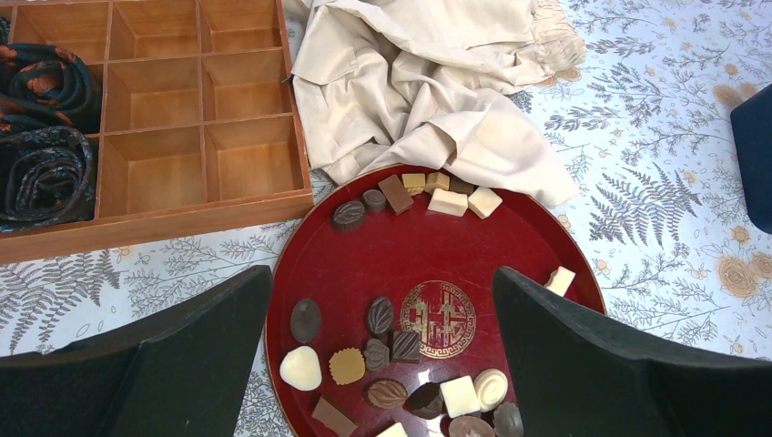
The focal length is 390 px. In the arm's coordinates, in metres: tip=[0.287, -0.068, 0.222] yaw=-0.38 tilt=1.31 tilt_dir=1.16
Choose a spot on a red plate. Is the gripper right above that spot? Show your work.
Red plate: at (421, 257)
Spot straight below the gripper: (361, 345)
Gap right in the picture ≈ 0.057 m
Gap up in the picture ≈ 0.082 m
Picture right, in the arm's axes = (cos(yaw), sin(yaw)) = (cos(-0.38), sin(-0.38)) = (0.929, -0.371)
Picture up, in the arm's axes = (-sin(yaw), cos(yaw)) = (0.371, 0.929)
Move = gap right × picture right + gap up × picture up = 0.057 × (0.929, -0.371) + 0.082 × (0.371, 0.929) = (0.083, 0.055) m
Target = tip + move = (0.287, -0.068) + (0.083, 0.055) = (0.370, -0.013) m
Length of the move = √(0.083² + 0.055²) = 0.100 m
Lined up (within 0.02 m)? 0.100 ≥ 0.02, so no
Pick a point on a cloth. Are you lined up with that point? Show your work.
Cloth: at (46, 155)
Spot straight below the gripper: (361, 345)
Gap right in the picture ≈ -0.271 m
Gap up in the picture ≈ 0.144 m
Picture right, in the arm's axes = (cos(yaw), sin(yaw)) = (cos(-0.38), sin(-0.38)) = (0.929, -0.371)
Picture up, in the arm's axes = (-sin(yaw), cos(yaw)) = (0.371, 0.929)
Move = gap right × picture right + gap up × picture up = -0.271 × (0.929, -0.371) + 0.144 × (0.371, 0.929) = (-0.198, 0.234) m
Target = tip + move = (0.287, -0.068) + (-0.198, 0.234) = (0.089, 0.166) m
Length of the move = √((-0.198)² + 0.234²) = 0.307 m
Lined up (within 0.02 m)? 0.307 ≥ 0.02, so no
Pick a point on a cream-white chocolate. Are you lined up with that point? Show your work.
Cream-white chocolate: at (492, 384)
Spot straight below the gripper: (361, 345)
Gap right in the picture ≈ 0.110 m
Gap up in the picture ≈ -0.033 m
Picture right, in the arm's axes = (cos(yaw), sin(yaw)) = (cos(-0.38), sin(-0.38)) = (0.929, -0.371)
Picture up, in the arm's axes = (-sin(yaw), cos(yaw)) = (0.371, 0.929)
Move = gap right × picture right + gap up × picture up = 0.110 × (0.929, -0.371) + (-0.033) × (0.371, 0.929) = (0.090, -0.071) m
Target = tip + move = (0.287, -0.068) + (0.090, -0.071) = (0.377, -0.139) m
Length of the move = √(0.090² + (-0.071)²) = 0.115 m
Lined up (within 0.02 m)? 0.115 ≥ 0.02, so no
